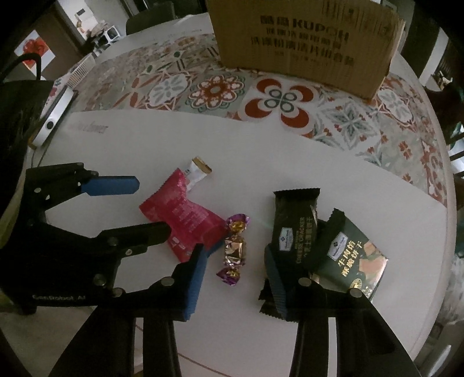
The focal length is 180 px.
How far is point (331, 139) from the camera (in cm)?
16.8
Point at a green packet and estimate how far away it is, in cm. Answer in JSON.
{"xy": [344, 259], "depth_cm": 11.1}
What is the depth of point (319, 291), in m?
0.07
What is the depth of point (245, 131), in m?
0.18
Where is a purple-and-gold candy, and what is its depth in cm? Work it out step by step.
Position in the image: (235, 245)
Endpoints: (228, 284), (240, 213)
Size in the image = sqrt((240 - 228)^2 + (284 - 213)^2) = 72 px
True size ≈ 5.9 cm
Distance from the camera = focal length * true size / size in the image = 180 * 5.9 / 72 = 14.8 cm
